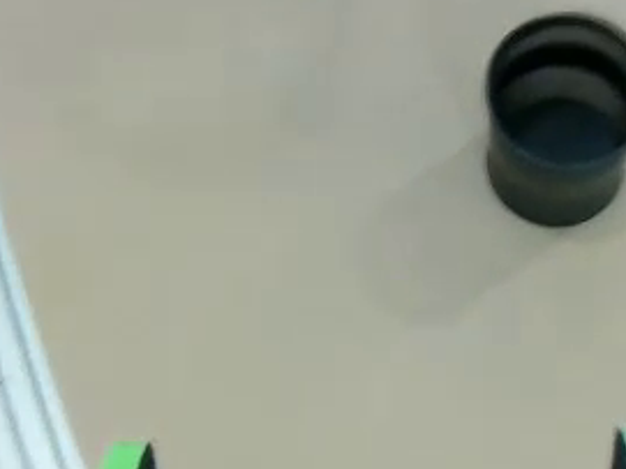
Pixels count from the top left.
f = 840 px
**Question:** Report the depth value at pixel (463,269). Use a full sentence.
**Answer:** From the lens, pixel (463,269) is about 18.6 inches away.

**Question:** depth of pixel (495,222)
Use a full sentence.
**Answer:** Relative to the camera, pixel (495,222) sits at a depth of 18.8 inches.

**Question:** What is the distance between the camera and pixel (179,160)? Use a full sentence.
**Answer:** The z-distance from the camera to pixel (179,160) is 20.9 inches.

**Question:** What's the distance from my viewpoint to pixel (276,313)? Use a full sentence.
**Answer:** From the viewpoint of this photo, pixel (276,313) is 19.3 inches away.

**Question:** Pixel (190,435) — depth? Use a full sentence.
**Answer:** Looking through the camera, pixel (190,435) is about 18.9 inches away.

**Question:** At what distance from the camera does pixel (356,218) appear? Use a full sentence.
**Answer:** The photo places pixel (356,218) at a depth of 19.5 inches.

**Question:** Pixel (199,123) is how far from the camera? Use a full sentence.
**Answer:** The z-distance from the camera to pixel (199,123) is 21.1 inches.

